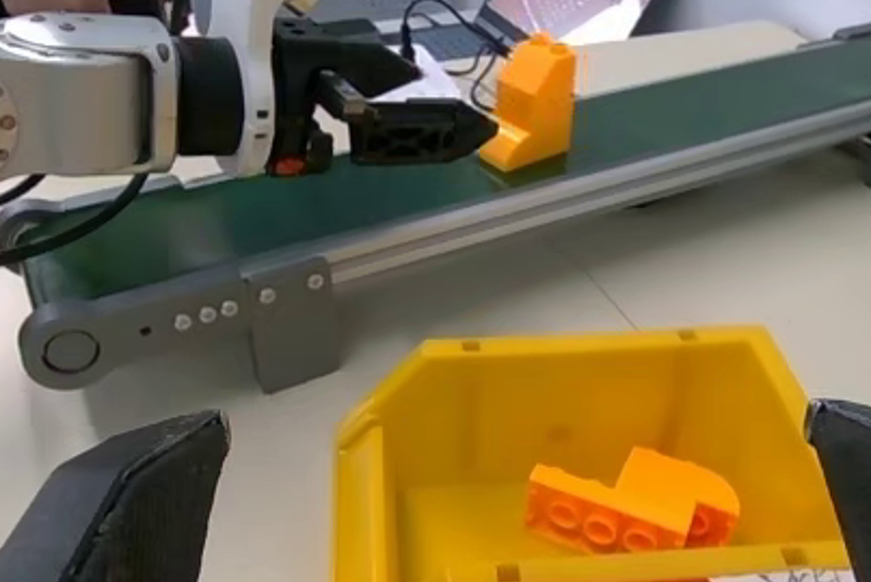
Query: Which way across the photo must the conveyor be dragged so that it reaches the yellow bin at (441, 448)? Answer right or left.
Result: right
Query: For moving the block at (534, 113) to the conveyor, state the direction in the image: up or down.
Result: down
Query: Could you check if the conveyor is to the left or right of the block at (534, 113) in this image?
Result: left
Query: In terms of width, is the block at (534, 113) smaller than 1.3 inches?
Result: no
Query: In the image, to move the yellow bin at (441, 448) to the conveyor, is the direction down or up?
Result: up
